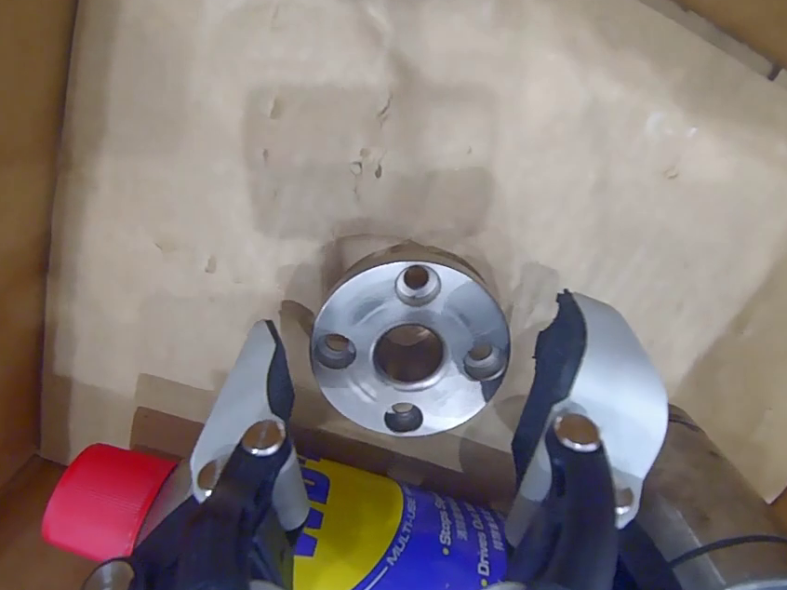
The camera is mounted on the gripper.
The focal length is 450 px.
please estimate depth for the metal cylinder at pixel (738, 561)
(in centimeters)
9.7 cm or so.
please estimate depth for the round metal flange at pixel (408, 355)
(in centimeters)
13.0 cm or so.
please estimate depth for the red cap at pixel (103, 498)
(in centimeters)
12.4 cm or so.
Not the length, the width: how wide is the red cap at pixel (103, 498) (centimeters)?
2.7 cm or so.
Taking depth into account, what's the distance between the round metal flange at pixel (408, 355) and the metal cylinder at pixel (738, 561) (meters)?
approx 0.096 m
